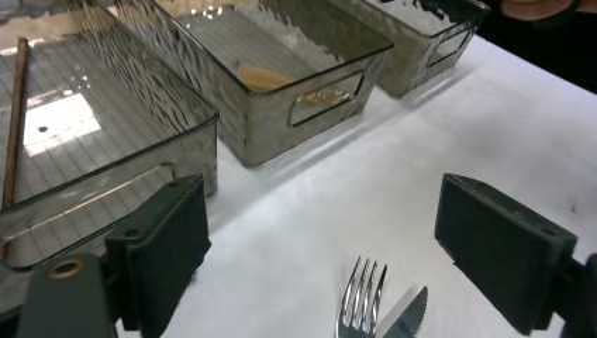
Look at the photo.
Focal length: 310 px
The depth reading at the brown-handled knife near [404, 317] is 192 mm.
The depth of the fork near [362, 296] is 200 mm.
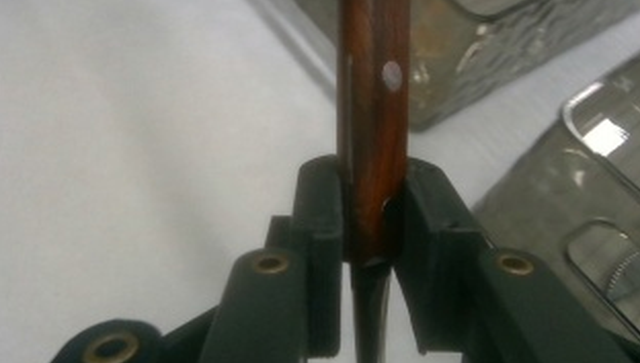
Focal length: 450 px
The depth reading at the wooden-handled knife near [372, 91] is 77 mm.
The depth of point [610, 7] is 254 mm.
